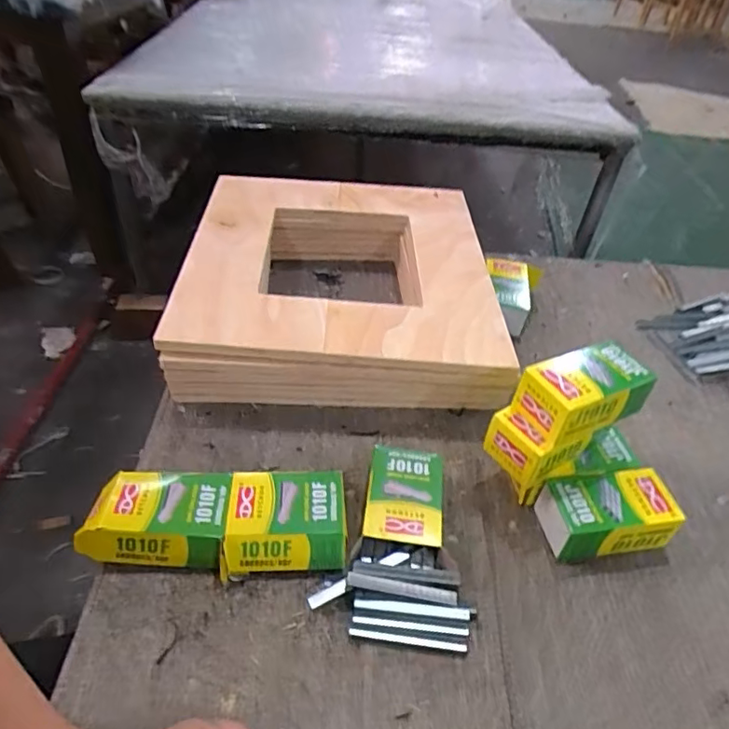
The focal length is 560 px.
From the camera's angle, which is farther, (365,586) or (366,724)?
(365,586)

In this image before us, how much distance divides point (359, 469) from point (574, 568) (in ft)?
0.778

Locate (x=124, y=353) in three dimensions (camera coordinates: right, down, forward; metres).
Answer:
(-0.647, -0.029, 1.505)

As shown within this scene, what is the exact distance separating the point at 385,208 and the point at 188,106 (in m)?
0.558

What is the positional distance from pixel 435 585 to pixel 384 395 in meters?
0.233

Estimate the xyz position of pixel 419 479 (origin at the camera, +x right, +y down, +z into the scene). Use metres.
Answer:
(0.056, 0.118, 0.572)

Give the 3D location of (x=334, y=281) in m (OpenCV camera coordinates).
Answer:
(-0.048, -0.130, 0.880)

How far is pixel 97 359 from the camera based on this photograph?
4.858 ft

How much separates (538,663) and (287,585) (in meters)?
0.227

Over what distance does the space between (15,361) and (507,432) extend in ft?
4.724

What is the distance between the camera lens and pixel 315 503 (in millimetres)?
549

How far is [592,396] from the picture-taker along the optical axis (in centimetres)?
51.2

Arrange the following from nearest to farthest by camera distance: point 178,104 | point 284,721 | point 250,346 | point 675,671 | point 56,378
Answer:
point 284,721
point 675,671
point 250,346
point 178,104
point 56,378

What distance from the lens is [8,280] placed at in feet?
5.634

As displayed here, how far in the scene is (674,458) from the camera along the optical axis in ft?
2.165

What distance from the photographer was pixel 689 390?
0.756 metres

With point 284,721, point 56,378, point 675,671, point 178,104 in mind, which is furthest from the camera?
point 56,378

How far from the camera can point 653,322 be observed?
0.855 metres

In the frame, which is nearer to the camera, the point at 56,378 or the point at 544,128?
the point at 544,128

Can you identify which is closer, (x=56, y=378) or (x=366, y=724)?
(x=366, y=724)

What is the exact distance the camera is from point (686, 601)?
1.737 ft

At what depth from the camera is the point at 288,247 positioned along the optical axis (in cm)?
90.0

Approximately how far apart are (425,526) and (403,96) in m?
1.108
